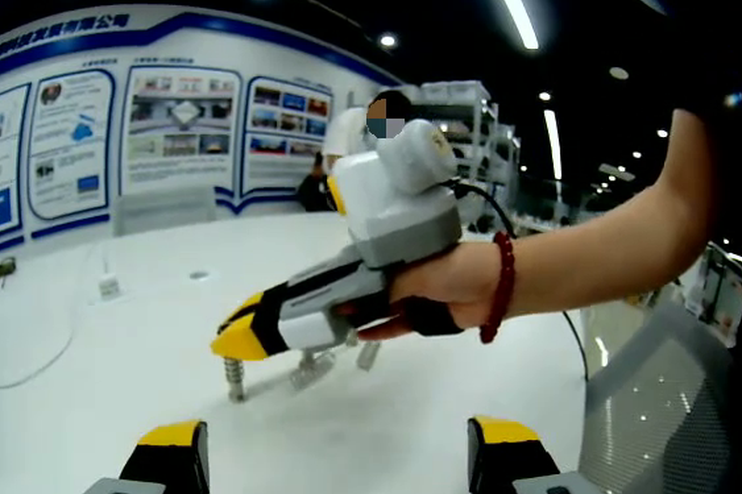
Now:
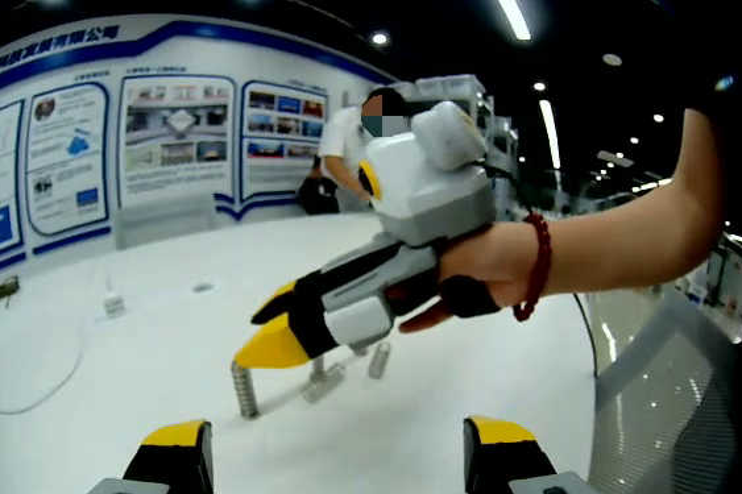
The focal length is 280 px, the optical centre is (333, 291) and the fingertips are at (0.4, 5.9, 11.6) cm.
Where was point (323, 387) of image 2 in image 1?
[312, 375]
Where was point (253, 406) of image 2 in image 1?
[241, 390]
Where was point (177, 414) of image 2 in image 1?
[167, 397]
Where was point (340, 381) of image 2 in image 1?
[329, 369]
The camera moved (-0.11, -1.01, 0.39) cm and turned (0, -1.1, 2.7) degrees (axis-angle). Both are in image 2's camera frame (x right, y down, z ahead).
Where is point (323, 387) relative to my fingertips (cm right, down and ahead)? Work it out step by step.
Match in image 1: (312, 375)
Lens distortion: too large to triangulate
Estimated depth ≈ 25.6 cm
Right of the camera ≈ -0.9 cm
Down from the camera ≈ 9.2 cm
From the fingertips = (right, down, depth) - fingertips = (-0.9, 9.2, 25.6) - (0.4, 5.9, 11.6) = (-1.3, 3.3, 14.0) cm
Between the fingers? no
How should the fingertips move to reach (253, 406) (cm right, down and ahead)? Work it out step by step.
Match in image 1: (241, 390)
Lens distortion: too large to triangulate
Estimated depth ≈ 21.6 cm
Right of the camera ≈ -6.7 cm
Down from the camera ≈ 9.8 cm
From the fingertips = (right, down, depth) - fingertips = (-6.7, 9.8, 21.6) - (0.4, 5.9, 11.6) = (-7.1, 3.9, 10.0) cm
Between the fingers? no
